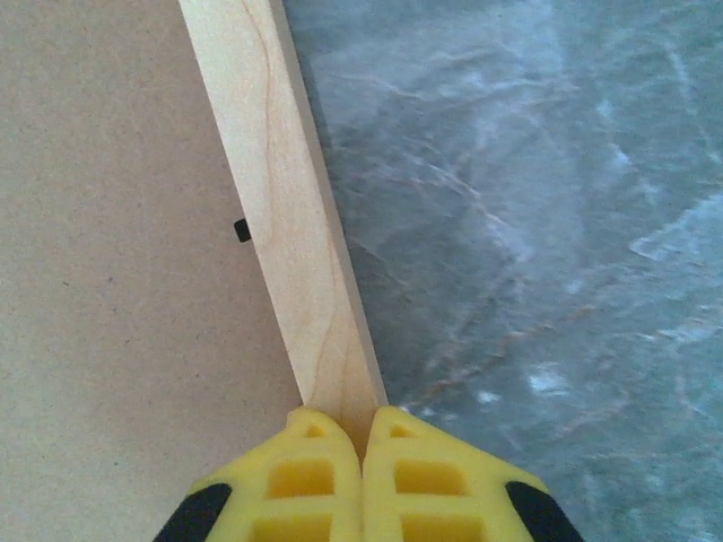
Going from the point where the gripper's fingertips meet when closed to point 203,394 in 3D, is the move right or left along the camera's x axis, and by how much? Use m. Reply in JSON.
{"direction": "left", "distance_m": 0.040}

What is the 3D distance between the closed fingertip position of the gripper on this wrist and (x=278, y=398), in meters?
0.03

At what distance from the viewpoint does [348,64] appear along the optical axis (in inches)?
3.49

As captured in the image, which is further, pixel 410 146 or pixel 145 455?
pixel 145 455

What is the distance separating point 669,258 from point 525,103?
4.5 centimetres

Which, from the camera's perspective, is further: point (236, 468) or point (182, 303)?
point (182, 303)

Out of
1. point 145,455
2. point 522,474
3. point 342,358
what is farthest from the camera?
point 145,455

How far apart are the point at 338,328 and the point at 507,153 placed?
0.05 metres

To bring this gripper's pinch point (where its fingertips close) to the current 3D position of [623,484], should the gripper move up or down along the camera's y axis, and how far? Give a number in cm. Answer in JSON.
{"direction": "down", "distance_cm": 1.8}

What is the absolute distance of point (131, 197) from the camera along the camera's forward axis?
96mm

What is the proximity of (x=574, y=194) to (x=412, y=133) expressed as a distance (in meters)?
0.04

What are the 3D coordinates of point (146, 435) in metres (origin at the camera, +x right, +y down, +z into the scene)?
(-0.055, 0.042, 0.110)

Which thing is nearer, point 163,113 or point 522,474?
point 522,474

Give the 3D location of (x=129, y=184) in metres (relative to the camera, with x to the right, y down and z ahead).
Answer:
(-0.051, -0.018, 0.095)

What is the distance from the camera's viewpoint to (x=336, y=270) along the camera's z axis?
0.274 ft

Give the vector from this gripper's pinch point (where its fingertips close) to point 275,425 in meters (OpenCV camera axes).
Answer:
(-0.022, 0.003, 0.014)

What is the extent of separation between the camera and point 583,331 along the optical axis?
9.8 centimetres

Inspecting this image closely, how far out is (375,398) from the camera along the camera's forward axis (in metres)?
0.09

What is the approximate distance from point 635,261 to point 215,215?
0.09 meters

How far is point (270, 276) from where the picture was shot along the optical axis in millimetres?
85

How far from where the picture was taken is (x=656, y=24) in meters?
0.08

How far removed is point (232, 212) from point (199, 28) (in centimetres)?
3.6

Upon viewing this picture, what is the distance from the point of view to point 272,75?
0.08 meters

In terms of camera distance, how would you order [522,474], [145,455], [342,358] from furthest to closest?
[145,455], [342,358], [522,474]

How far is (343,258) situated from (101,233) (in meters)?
0.06

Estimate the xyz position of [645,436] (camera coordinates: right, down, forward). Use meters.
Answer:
(0.066, 0.040, 0.103)

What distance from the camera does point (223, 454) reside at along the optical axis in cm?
11.0
